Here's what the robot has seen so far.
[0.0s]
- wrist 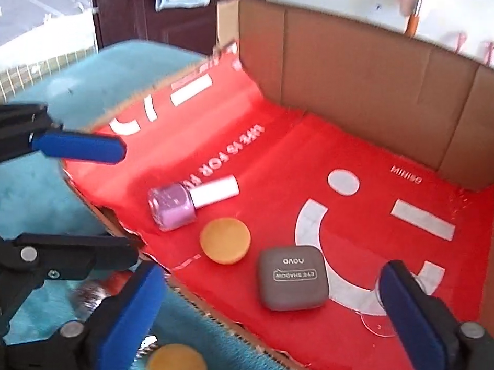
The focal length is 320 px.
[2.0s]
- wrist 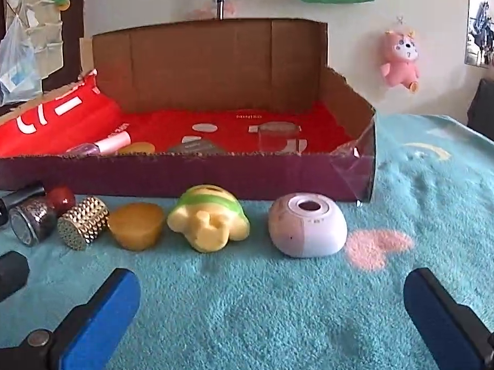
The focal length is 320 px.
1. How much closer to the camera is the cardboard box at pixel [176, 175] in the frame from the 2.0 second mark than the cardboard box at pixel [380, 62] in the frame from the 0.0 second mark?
0.074 m.
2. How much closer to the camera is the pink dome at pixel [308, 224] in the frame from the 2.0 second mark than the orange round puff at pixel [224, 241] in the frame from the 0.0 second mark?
0.058 m.
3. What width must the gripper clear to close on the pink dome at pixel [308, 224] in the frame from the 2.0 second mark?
Around 0.046 m.
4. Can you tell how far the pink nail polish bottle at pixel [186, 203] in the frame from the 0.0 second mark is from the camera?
Around 0.253 m.
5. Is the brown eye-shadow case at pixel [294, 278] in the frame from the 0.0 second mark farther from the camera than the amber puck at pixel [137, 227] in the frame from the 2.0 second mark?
Yes.
